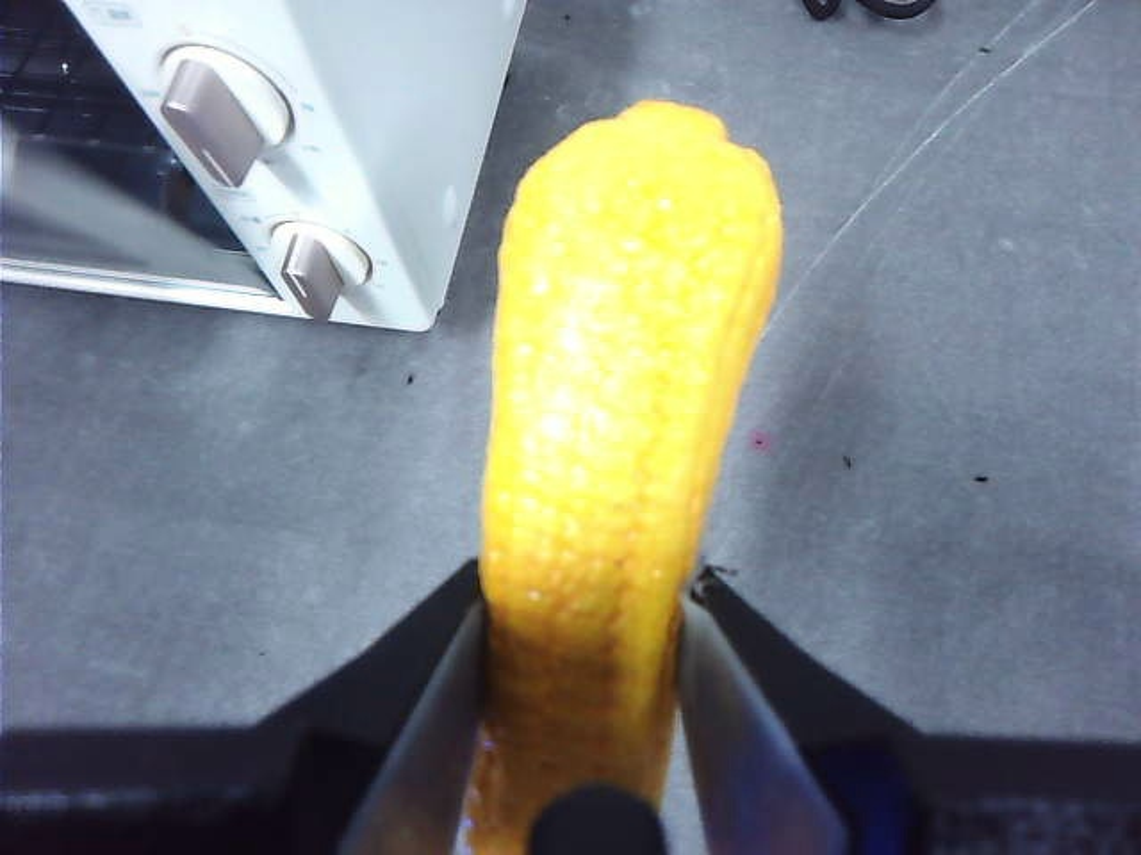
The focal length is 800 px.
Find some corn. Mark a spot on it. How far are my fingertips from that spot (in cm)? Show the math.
Where the fingertips would meet: at (583, 579), depth ≈ 13.4 cm
Corn: at (639, 253), depth ≈ 9.7 cm
Ahead = object depth - fingertip depth = 9.7 - 13.4 = -3.7 cm
Right of the fingertips ≈ 0.7 cm
Down from the fingertips ≈ -4.7 cm
Straight-line distance = √(ahead² + right² + down²) = √((-3.7)² + 0.7² + (-4.7)²) = 6.0 cm
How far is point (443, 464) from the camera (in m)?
0.35
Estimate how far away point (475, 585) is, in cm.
11.2
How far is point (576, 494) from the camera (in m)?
0.10
